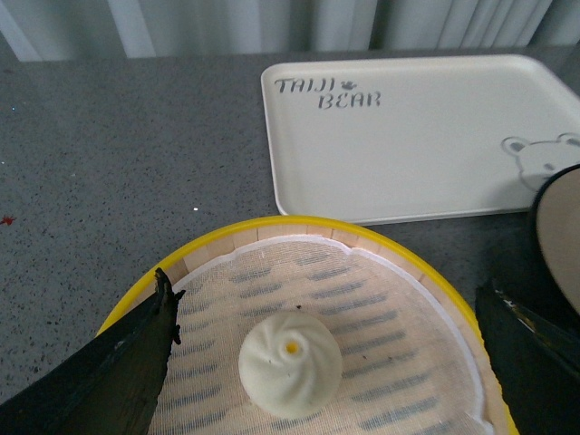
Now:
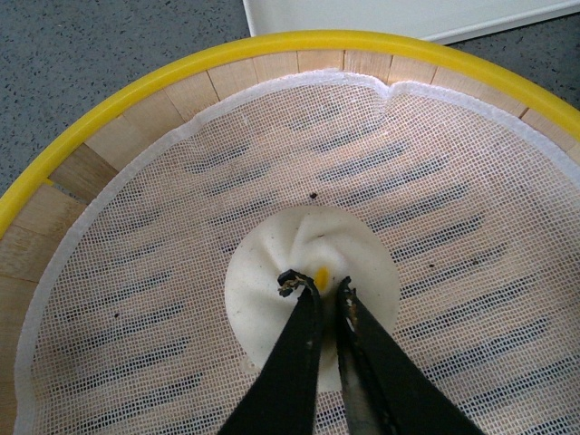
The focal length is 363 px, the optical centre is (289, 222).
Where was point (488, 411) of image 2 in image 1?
out of view
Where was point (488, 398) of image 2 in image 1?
out of view
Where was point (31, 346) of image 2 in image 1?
hidden
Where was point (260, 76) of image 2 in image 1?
[277, 233]
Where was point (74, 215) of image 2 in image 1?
hidden
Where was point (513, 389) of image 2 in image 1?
out of view
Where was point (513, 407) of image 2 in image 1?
out of view
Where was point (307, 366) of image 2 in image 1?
on the gripper
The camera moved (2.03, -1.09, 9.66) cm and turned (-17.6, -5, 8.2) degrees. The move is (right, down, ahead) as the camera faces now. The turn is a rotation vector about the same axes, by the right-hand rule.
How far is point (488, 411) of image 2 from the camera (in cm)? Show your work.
Same point in image 1: out of view, so can't triangulate
Depth by eye ≈ 11.5 cm
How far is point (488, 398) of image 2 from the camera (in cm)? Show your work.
Same point in image 1: out of view, so can't triangulate
Depth by eye ≈ 11.6 cm
